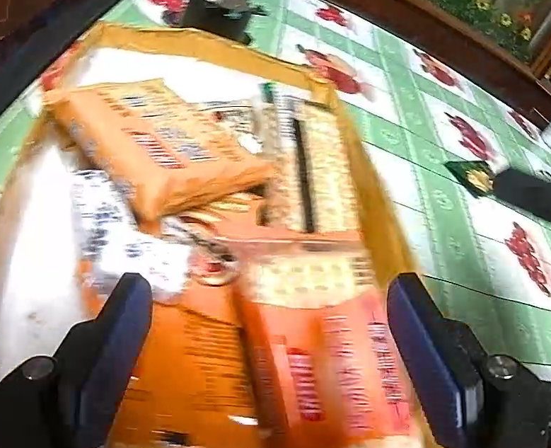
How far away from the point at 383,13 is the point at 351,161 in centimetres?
116.9

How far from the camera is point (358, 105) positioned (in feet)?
1.388

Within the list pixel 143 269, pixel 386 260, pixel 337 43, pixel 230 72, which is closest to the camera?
pixel 143 269

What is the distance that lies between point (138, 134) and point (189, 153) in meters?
0.024

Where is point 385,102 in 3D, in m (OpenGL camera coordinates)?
(0.122, 0.133, -0.458)

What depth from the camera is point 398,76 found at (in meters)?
0.539

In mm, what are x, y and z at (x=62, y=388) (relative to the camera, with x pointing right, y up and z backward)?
(-41, -34, -74)

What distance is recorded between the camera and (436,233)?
1.098ft

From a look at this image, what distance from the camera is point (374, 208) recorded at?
0.251 meters

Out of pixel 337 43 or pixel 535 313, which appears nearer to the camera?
pixel 535 313

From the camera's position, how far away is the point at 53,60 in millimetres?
247

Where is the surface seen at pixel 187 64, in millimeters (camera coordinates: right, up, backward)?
(-63, 112, -291)

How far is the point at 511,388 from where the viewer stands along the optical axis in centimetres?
6.6

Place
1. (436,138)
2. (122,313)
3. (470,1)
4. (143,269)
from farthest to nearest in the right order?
1. (470,1)
2. (436,138)
3. (143,269)
4. (122,313)

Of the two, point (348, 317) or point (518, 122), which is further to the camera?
point (518, 122)

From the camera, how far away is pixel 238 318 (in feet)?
0.508

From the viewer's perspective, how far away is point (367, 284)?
176 millimetres

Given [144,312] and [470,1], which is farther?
[470,1]

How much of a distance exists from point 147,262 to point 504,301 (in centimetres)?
29.0

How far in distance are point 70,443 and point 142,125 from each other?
14.7 cm

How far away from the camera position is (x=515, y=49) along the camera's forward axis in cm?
133.0

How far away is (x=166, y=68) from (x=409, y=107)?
0.307 meters

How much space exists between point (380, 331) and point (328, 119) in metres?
0.132
